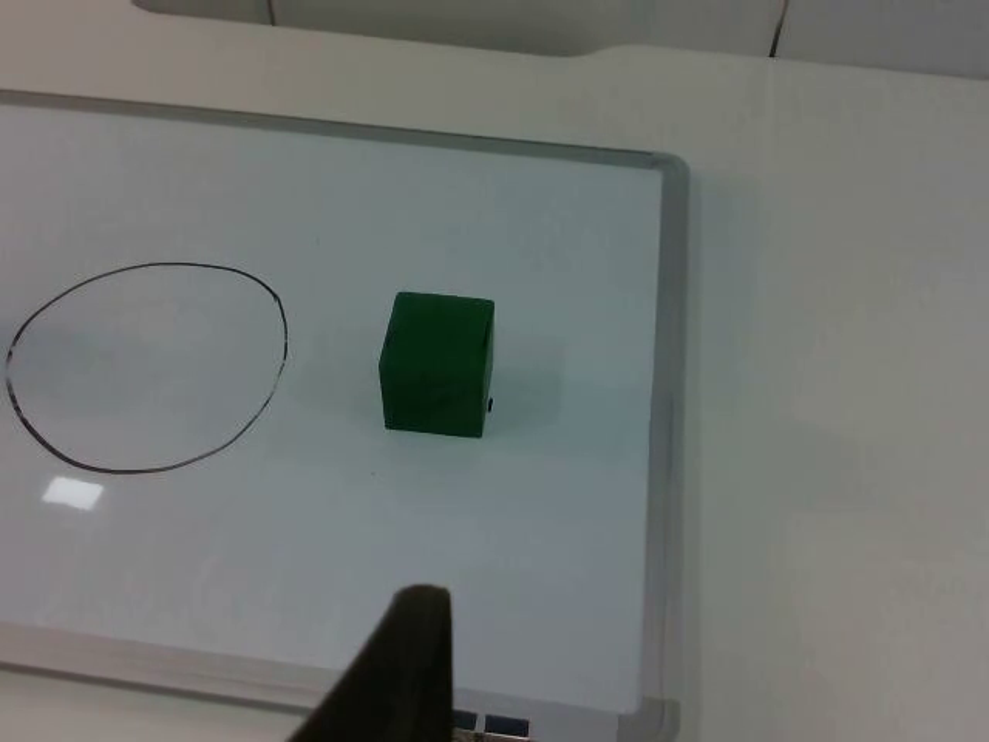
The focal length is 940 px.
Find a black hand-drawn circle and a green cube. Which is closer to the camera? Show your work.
Black hand-drawn circle: pixel (163, 263), depth ≈ 54.8 cm
Green cube: pixel (435, 367), depth ≈ 43.0 cm
Depths: 43.0 < 54.8
Closer to the camera: green cube
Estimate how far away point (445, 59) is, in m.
0.70
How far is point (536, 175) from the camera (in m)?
0.60
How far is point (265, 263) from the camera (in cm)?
54.8
